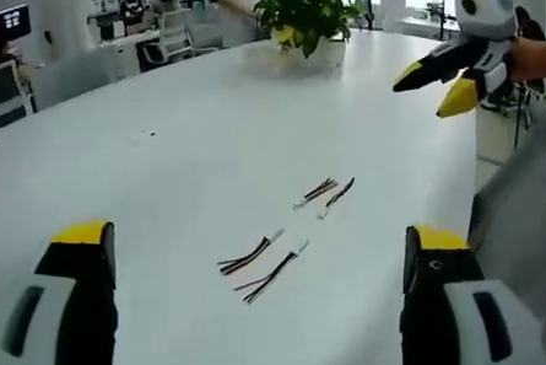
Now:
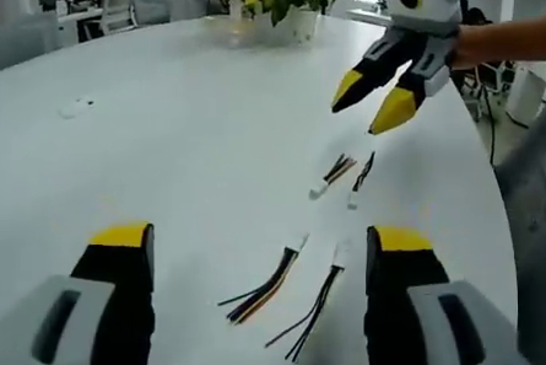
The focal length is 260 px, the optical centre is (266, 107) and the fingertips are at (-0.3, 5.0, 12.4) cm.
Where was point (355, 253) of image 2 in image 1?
[310, 249]
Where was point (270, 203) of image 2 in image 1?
[265, 210]
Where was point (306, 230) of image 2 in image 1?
[282, 229]
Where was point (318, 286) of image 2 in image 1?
[276, 264]
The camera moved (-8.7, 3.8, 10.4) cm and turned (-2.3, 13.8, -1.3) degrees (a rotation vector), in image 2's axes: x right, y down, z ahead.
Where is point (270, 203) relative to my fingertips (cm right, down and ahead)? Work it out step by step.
Match in image 1: (265, 210)
Lens distortion: small
Without the rotation = (265, 210) rotated by (2.3, -13.8, 1.3) degrees = (199, 200)
Parallax in x = 199 - 270 = -71 px
Pixels from centre = 199 - 266 = -67 px
Depth = (focal length × move right - pixels from centre × move ahead) / parallax = (260 × (-8.7) - (-67) × 10.4) / (-71) = (-2262 - (-696.8)) / (-71) = -1565.2 / (-71) = 22.0 cm
Right of the camera ≈ 0.4 cm
Down from the camera ≈ 8.5 cm
Offset = (right, down, depth) - fingertips = (0.4, 8.5, 22.0) - (-0.3, 5.0, 12.4) = (0.7, 3.5, 9.6) cm
Between the fingers? no
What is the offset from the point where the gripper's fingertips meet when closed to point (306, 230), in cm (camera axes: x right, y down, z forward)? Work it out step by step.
Match in image 1: (282, 229)
Lens distortion: large, but it mostly cancels out here
Without the rotation = (282, 229) rotated by (2.3, -13.8, 1.3) degrees = (216, 218)
Parallax in x = 216 - 306 = -90 px
Pixels from centre = 216 - 266 = -50 px
Depth = (focal length × move right - pixels from centre × move ahead) / parallax = (260 × (-8.7) - (-50) × 10.4) / (-90) = (-2262 - (-520)) / (-90) = -1742 / (-90) = 19.4 cm
Right of the camera ≈ 3.2 cm
Down from the camera ≈ 10.1 cm
Offset = (right, down, depth) - fingertips = (3.2, 10.1, 19.4) - (-0.3, 5.0, 12.4) = (3.5, 5.1, 7.0) cm
Between the fingers? no
